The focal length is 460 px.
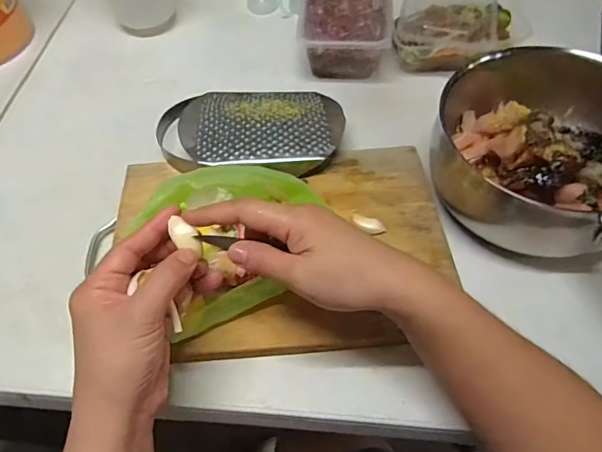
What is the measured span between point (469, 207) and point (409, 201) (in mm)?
59

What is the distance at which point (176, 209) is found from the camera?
1.070ft

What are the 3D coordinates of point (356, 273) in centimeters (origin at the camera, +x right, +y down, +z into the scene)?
(3.4, 2.9, 28.8)

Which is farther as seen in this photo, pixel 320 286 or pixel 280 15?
pixel 280 15

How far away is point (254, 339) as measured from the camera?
387 millimetres

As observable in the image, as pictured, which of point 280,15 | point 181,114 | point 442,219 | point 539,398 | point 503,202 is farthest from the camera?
point 280,15

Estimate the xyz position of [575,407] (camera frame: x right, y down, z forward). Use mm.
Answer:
(173, 114, 298)

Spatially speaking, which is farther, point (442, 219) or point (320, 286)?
point (442, 219)

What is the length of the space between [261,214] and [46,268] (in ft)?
0.917

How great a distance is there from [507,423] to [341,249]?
15.0 cm

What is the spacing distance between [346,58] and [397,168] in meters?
0.172

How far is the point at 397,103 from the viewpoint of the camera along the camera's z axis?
1.861 feet

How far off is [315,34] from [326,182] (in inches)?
8.00

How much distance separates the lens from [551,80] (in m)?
0.511

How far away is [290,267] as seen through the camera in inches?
11.53

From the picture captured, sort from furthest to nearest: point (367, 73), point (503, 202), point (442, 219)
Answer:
1. point (367, 73)
2. point (442, 219)
3. point (503, 202)

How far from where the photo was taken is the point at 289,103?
525 millimetres

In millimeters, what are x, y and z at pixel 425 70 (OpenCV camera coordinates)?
(157, -196, 574)

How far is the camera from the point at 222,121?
1.643 ft

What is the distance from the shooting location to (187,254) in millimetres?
312

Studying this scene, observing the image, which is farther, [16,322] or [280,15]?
[280,15]

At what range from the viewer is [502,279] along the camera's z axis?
433mm

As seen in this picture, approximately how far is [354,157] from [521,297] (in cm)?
21.4
